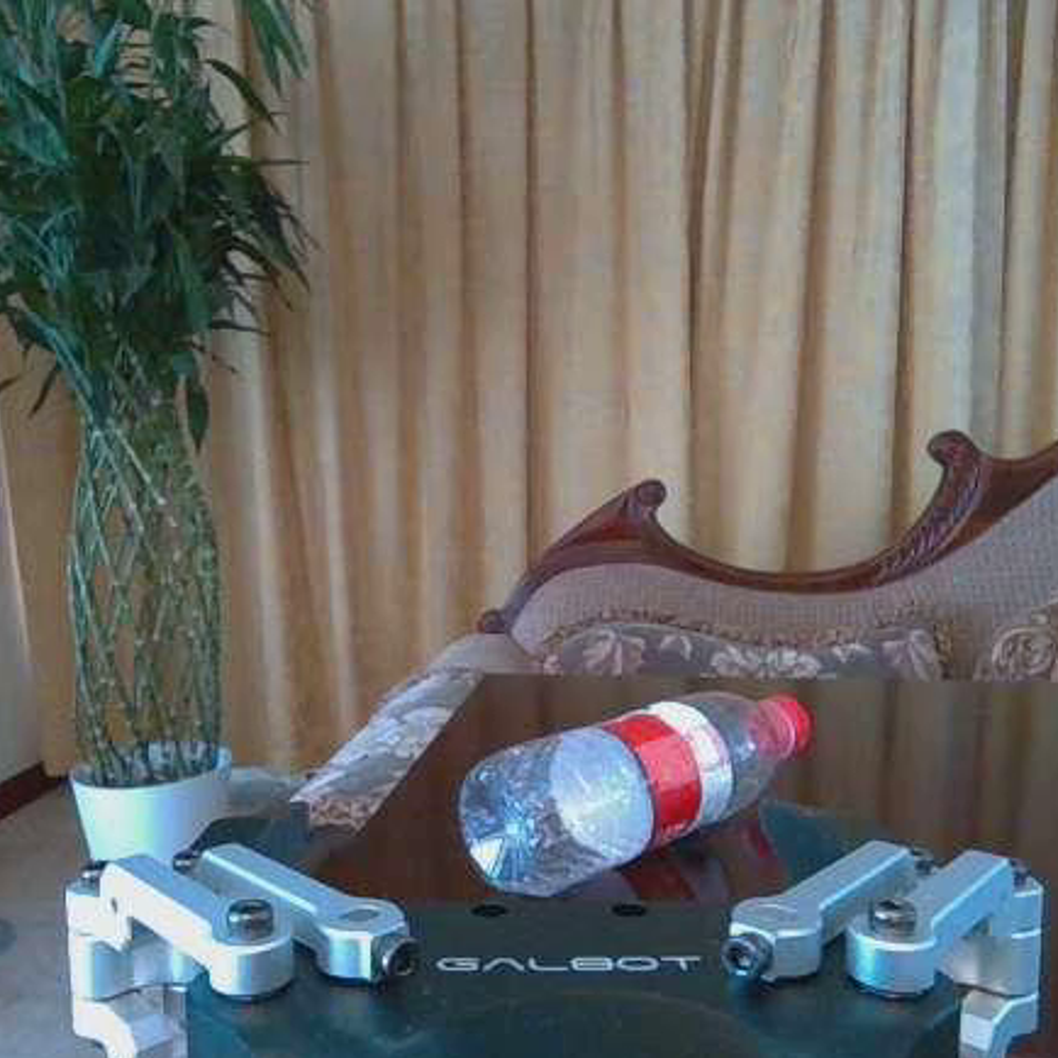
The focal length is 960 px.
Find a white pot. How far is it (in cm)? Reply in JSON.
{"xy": [157, 817], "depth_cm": 190.5}
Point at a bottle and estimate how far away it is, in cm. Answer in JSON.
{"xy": [564, 805], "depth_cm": 39.8}
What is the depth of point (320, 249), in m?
2.422
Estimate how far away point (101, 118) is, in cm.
167.3
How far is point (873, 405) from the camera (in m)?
2.240
